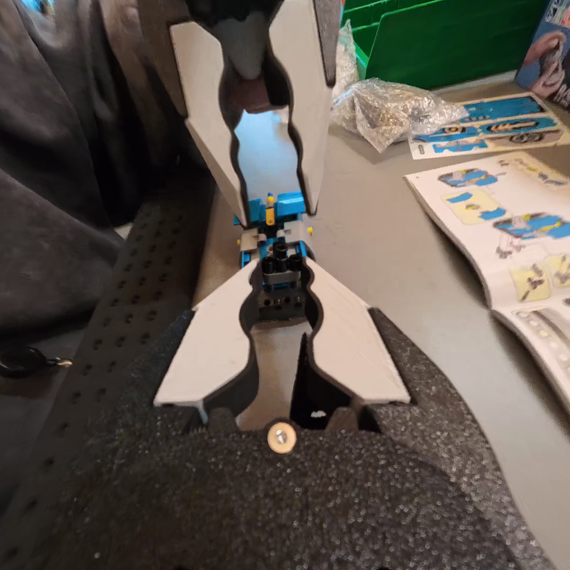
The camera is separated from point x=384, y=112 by 30 centimetres.
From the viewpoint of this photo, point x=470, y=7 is 31 centimetres away.
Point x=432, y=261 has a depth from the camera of 22 centimetres.
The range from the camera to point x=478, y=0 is 30 centimetres.
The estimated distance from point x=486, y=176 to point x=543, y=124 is 13 centimetres.
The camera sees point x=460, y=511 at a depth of 4 centimetres.
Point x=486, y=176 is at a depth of 26 centimetres.
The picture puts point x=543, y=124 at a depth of 29 centimetres.
